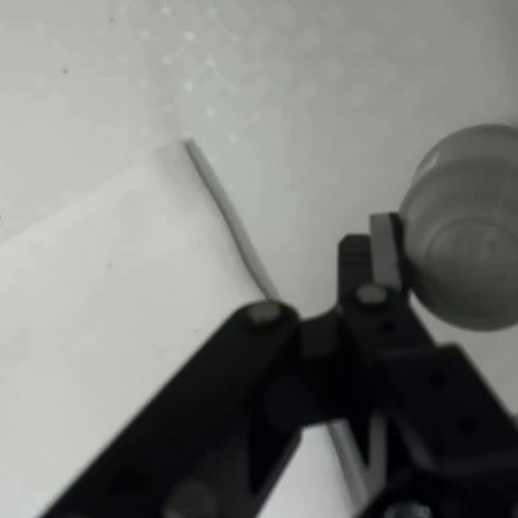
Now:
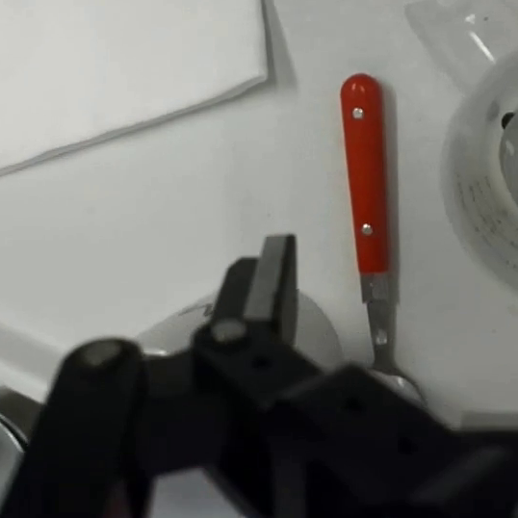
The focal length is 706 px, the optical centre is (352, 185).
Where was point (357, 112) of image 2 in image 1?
out of view
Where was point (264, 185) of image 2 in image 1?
out of view
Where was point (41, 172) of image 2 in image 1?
out of view
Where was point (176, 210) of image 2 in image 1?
out of view
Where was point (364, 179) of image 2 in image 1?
out of view
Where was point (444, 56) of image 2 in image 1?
out of view
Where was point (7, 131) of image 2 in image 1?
out of view
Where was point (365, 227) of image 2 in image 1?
out of view
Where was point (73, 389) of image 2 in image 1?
on the gripper
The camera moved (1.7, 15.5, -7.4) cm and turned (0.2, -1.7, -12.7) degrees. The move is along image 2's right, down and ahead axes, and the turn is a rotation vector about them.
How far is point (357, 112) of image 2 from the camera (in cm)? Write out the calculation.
In image 1: out of view, so can't triangulate
Depth ≈ 30.4 cm
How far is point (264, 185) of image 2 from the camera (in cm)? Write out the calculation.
In image 1: out of view, so can't triangulate
Depth ≈ 33.4 cm
